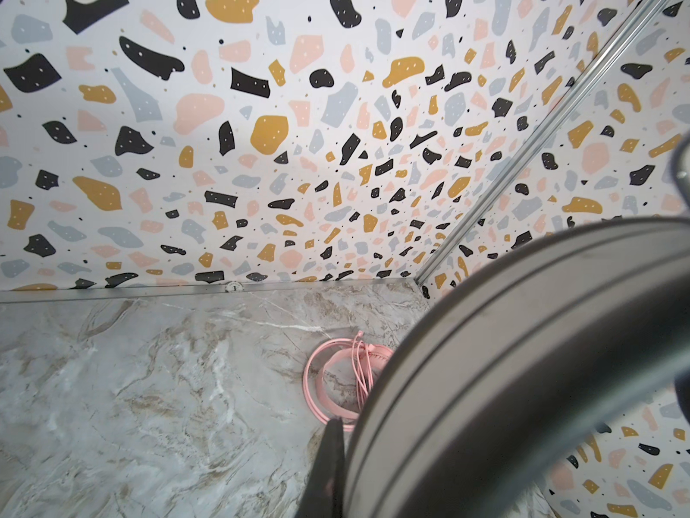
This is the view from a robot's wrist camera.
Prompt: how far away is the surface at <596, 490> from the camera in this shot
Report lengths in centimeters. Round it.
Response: 62

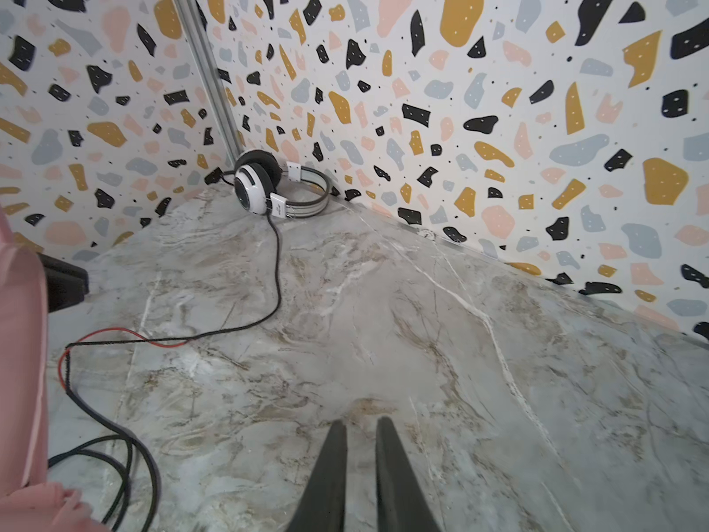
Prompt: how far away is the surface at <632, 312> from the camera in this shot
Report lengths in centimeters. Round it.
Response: 47

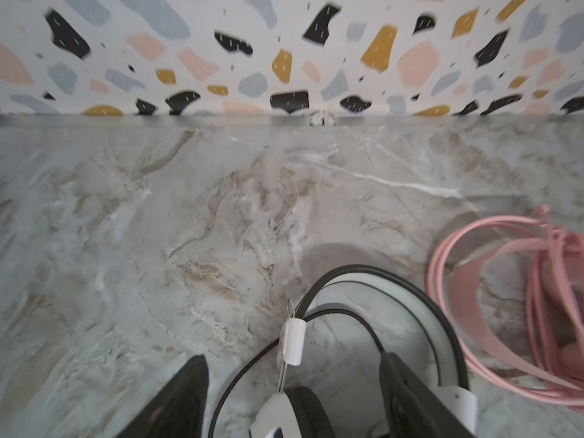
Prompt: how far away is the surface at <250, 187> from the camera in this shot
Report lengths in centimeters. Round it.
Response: 31

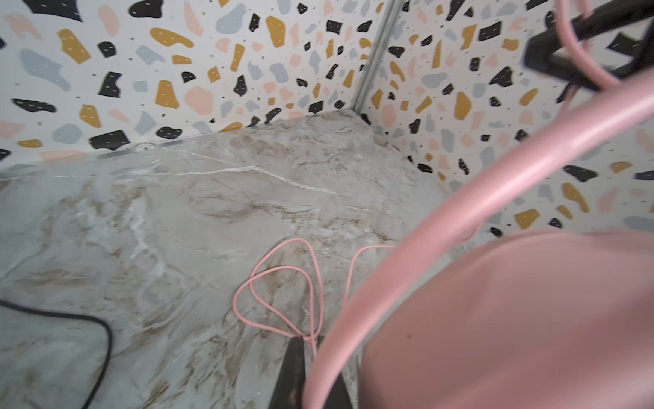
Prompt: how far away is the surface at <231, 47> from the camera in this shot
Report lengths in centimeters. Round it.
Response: 49

